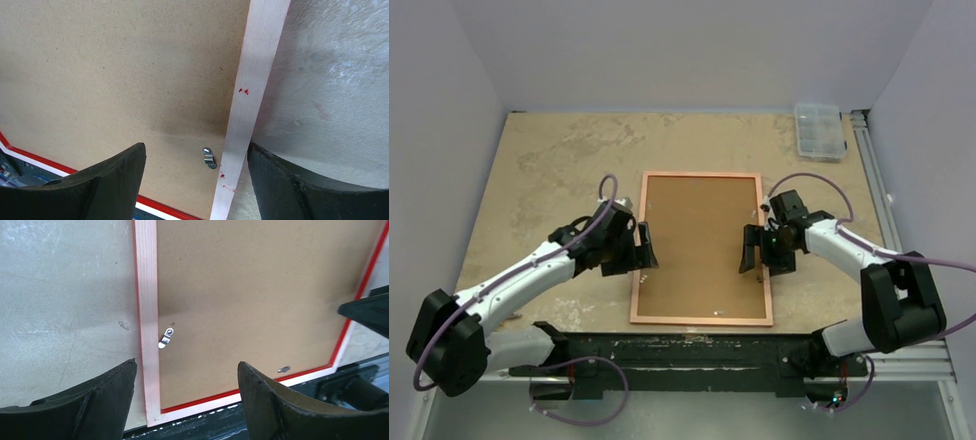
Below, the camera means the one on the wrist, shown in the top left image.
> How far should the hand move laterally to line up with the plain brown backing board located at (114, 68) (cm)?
left 6.2 cm
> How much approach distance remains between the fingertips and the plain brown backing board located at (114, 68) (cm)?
4.7 cm
